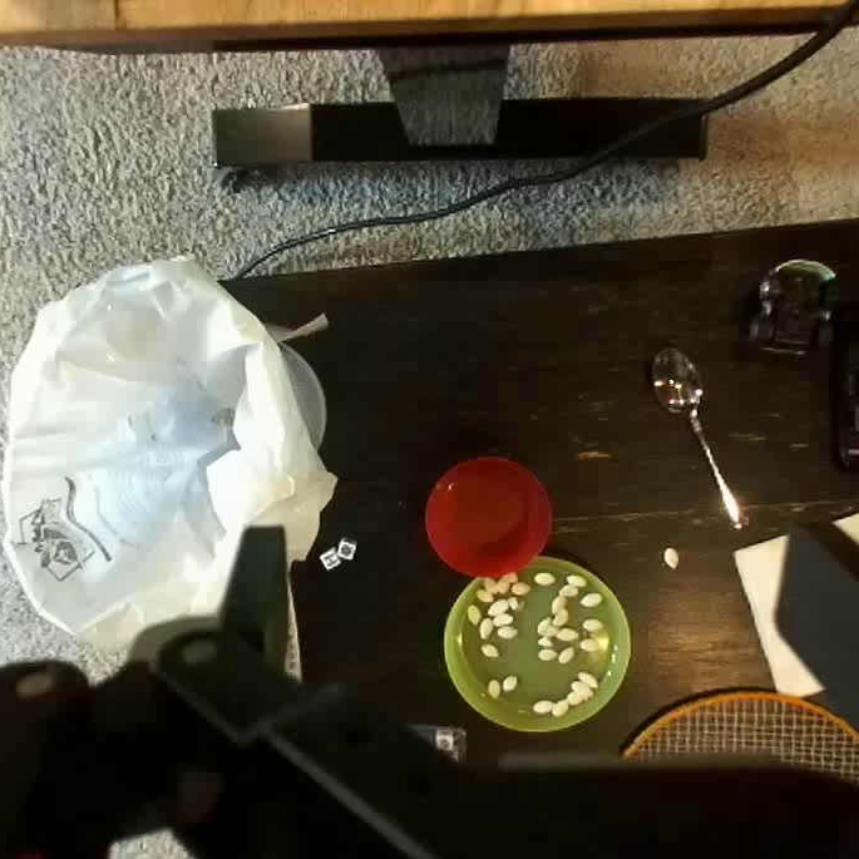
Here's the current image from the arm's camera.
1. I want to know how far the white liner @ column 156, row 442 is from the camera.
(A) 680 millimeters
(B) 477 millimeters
(A) 680 millimeters
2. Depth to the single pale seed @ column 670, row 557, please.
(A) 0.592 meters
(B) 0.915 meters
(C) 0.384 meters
(B) 0.915 meters
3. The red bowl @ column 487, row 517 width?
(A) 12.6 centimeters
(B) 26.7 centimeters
(A) 12.6 centimeters
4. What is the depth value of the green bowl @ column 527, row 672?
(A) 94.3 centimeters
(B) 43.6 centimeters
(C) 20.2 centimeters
(A) 94.3 centimeters
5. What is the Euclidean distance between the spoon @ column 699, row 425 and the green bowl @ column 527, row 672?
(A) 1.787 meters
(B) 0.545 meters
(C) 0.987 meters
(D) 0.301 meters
(D) 0.301 meters
